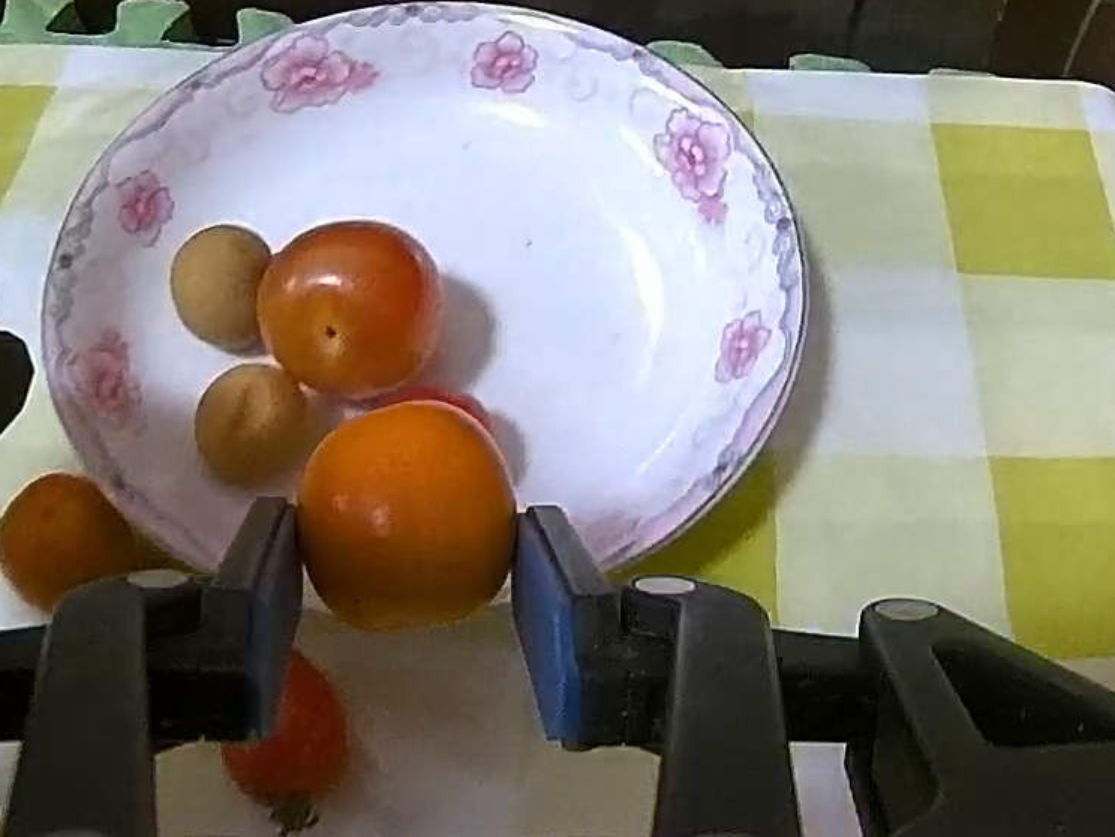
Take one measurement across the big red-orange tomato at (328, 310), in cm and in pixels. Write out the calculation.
True size ≈ 4.2 cm
Edges: (257, 310), (442, 310)
Size in pixels = 442 - 257 = 185 px
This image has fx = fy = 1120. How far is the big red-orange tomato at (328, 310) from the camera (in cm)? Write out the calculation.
Depth = focal length * true size / size in pixels = 1120 * 4.2 / 185 = 25.4 cm
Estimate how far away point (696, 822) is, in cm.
6.3
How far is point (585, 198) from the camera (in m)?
0.300
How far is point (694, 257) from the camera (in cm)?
27.8
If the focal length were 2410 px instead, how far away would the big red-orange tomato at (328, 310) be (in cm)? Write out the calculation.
Depth = focal length * true size / size in pixels = 2410 * 4.2 / 185 = 54.7 cm
